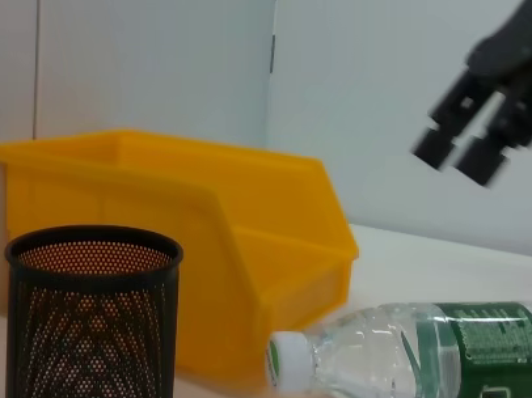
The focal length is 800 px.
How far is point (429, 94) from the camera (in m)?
0.84
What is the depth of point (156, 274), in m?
0.35
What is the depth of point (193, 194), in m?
0.45
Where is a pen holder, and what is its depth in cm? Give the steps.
Location: (93, 346)
Edge pixels: (6, 336), (174, 337)
Size in pixels = √((174 - 6)² + (337 - 336)²) = 168 px
True size ≈ 7.6 cm
Distance from the camera = focal length × true size / size in pixels = 800 × 7.6 / 168 = 36.2 cm
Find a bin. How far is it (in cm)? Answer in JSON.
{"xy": [193, 228], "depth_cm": 45.8}
